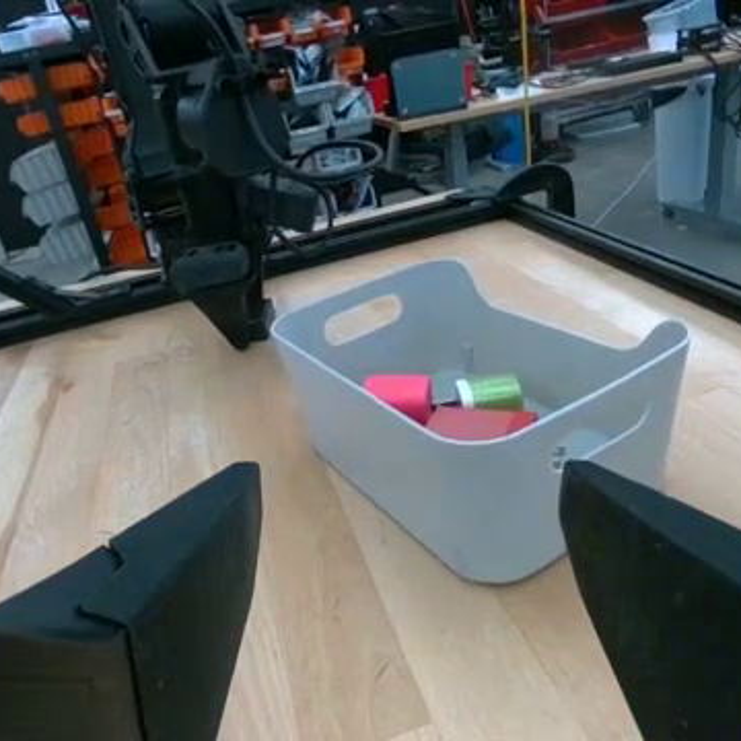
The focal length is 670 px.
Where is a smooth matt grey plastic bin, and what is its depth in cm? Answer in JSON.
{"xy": [468, 492], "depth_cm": 25.9}
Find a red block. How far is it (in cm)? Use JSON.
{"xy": [457, 422], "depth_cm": 35.7}
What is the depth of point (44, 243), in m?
2.92
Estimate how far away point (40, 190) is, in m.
2.71
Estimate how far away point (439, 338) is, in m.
0.45
